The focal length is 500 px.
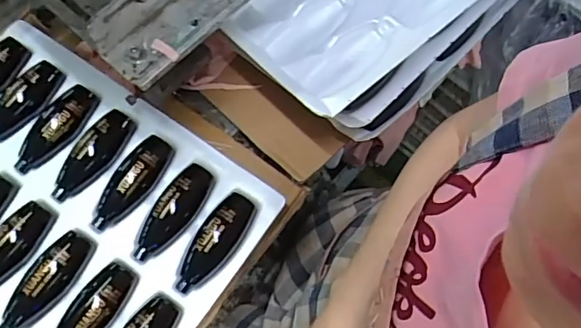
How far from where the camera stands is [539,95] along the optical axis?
28.5 centimetres

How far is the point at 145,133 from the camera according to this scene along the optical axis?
20.11 inches

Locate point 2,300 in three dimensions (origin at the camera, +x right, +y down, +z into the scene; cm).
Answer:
(-25.9, 12.3, 44.9)

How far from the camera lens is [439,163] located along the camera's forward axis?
46.3 cm

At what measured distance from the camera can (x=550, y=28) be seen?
2.780 feet

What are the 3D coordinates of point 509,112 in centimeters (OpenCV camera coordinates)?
(13.5, -3.2, 31.1)

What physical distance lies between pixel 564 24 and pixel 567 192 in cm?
70.9

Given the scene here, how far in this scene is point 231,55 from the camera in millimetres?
561

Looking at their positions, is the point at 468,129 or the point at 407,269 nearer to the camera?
the point at 407,269

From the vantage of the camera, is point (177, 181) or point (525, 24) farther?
point (525, 24)

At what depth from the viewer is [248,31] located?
0.476 meters

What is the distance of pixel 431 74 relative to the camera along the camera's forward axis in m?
0.526

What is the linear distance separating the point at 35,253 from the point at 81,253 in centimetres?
4.5

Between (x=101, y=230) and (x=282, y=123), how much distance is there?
0.210 metres

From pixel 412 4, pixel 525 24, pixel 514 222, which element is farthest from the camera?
pixel 525 24

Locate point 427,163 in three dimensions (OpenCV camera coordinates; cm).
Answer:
(12.7, 0.0, 46.8)

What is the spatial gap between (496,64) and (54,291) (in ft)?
2.862

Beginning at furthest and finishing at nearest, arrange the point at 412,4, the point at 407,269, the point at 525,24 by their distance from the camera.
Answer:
the point at 525,24 > the point at 412,4 > the point at 407,269

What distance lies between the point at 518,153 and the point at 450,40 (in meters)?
0.246

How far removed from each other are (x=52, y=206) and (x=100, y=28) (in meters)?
0.200

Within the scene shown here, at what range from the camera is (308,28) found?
1.583 ft

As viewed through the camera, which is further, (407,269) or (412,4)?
(412,4)

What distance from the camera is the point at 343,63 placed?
0.465 meters
